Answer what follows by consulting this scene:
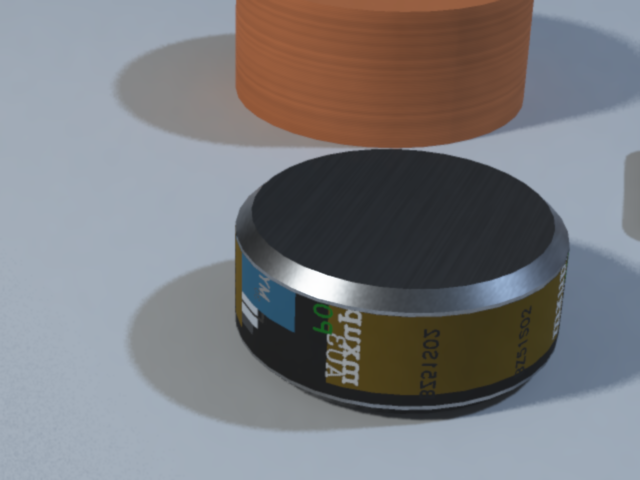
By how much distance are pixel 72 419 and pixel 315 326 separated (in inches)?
2.45

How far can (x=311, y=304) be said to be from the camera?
1.112ft

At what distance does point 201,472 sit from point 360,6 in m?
0.192

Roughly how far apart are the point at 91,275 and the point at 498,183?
0.116m

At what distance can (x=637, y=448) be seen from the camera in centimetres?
34.1

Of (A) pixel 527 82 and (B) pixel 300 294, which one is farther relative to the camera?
(A) pixel 527 82

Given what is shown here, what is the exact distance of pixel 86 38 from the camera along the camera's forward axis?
567mm

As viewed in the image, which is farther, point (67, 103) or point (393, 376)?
point (67, 103)

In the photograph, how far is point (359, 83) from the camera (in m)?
0.475

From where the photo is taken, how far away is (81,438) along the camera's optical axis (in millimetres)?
338

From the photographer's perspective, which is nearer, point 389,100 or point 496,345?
point 496,345

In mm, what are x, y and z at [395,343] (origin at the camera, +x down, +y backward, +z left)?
(24, -336, -18)

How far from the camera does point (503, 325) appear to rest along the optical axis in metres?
0.342

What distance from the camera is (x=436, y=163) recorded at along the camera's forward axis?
1.293ft

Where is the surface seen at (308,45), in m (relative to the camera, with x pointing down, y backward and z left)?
(-0.064, -0.476, 0.004)

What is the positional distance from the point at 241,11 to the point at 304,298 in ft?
0.615

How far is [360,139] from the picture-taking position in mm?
485
